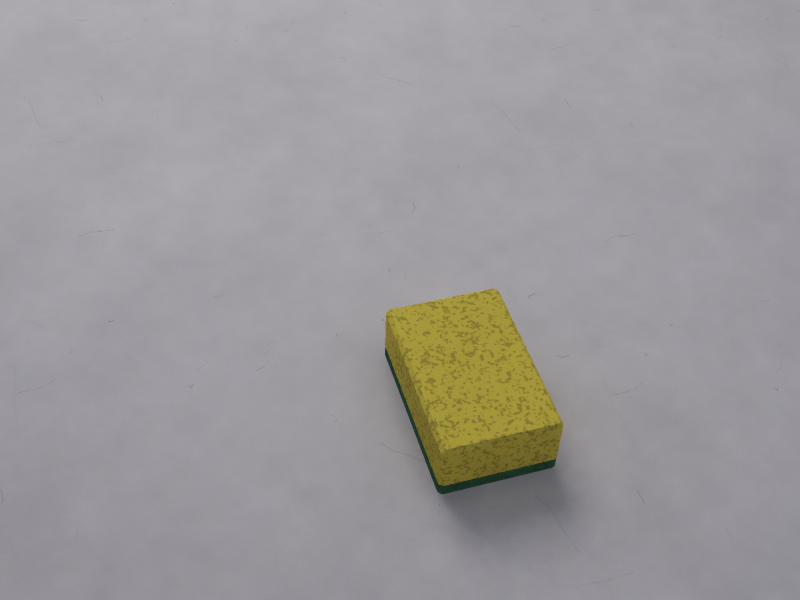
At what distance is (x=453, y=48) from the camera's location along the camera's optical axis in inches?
31.82

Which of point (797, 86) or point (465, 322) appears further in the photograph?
point (797, 86)

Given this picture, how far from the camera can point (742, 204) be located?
0.708 metres

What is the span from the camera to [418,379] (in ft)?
1.852

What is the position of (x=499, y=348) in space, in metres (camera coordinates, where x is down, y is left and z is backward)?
(0.024, -0.049, -0.579)

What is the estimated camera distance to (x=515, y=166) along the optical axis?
0.726m

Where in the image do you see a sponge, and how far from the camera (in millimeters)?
[471, 390], 561 millimeters

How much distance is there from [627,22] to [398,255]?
289 mm

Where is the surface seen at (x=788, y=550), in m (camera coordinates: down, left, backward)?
(0.116, -0.181, -0.546)

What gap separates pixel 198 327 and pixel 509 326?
0.167 meters

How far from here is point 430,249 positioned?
0.674 meters

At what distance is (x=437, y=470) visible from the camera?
55.1 centimetres

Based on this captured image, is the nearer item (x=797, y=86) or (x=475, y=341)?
(x=475, y=341)

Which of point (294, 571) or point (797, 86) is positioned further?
point (797, 86)

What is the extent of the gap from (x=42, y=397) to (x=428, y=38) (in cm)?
37.8

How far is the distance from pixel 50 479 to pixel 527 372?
0.769 ft

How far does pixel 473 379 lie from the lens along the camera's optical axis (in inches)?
22.26

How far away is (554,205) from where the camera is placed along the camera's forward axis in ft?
2.305
